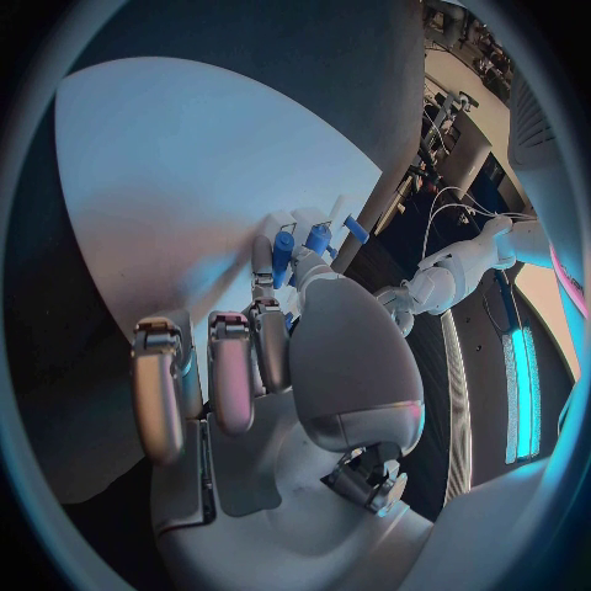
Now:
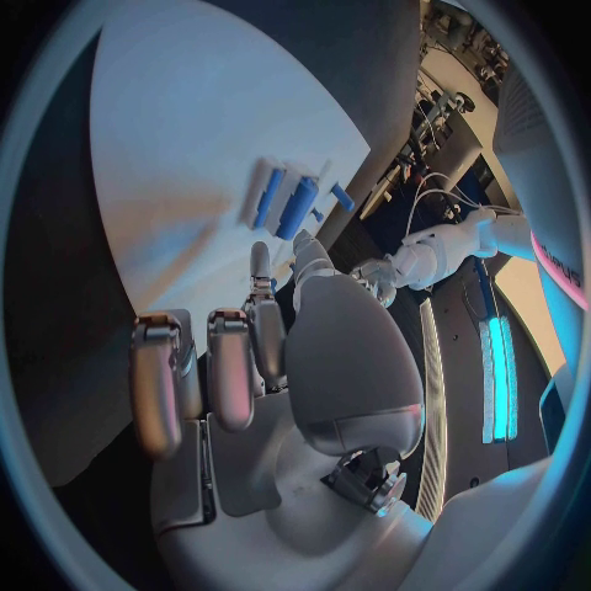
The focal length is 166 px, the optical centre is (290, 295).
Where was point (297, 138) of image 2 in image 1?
[304, 185]
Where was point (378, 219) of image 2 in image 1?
[393, 233]
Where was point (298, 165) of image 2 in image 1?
[308, 213]
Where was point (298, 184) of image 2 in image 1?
[309, 233]
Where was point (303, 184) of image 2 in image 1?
[315, 233]
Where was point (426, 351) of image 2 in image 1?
[449, 365]
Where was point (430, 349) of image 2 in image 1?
[453, 363]
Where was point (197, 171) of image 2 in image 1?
[199, 245]
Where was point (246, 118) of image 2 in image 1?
[246, 181]
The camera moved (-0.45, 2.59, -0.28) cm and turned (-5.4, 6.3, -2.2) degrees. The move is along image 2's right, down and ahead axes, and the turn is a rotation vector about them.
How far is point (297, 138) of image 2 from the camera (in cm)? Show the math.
Match in image 1: (304, 185)
Lens distortion: too large to triangulate
Depth by eye ≈ 11.8 cm
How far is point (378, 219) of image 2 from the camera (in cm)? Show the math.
Match in image 1: (393, 233)
Lens distortion: too large to triangulate
Depth by eye ≈ 215.9 cm
